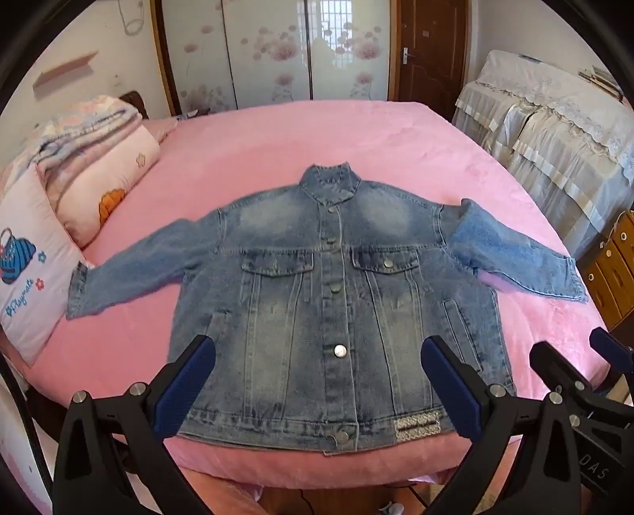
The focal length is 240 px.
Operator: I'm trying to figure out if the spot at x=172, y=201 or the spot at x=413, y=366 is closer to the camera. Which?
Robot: the spot at x=413, y=366
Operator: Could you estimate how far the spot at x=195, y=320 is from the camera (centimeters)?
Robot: 35.8 cm
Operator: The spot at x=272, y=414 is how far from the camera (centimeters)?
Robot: 27.0 cm
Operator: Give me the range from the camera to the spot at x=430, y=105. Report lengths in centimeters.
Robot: 228.9 cm
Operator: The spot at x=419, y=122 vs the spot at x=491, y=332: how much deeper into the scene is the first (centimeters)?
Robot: 67.7 cm
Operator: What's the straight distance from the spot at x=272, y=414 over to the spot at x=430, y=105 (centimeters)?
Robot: 334.9 cm
